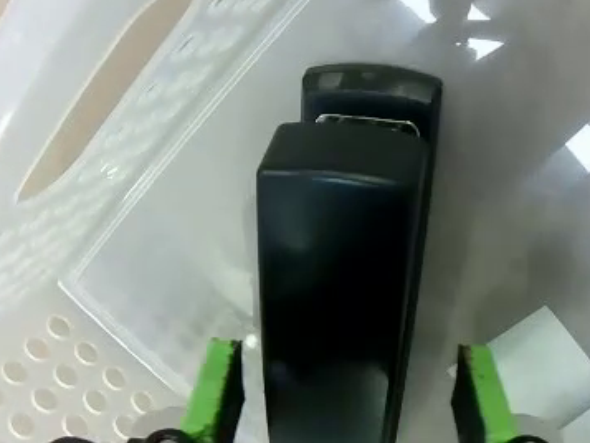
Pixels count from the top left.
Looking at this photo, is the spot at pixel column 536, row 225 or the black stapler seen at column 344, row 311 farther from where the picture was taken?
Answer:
The spot at pixel column 536, row 225
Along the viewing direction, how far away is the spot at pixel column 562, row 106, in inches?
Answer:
5 inches
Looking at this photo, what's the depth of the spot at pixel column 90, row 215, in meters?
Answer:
0.17 meters
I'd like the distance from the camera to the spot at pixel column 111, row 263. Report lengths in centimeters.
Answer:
19 centimeters
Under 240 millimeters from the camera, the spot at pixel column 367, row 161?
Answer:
Yep
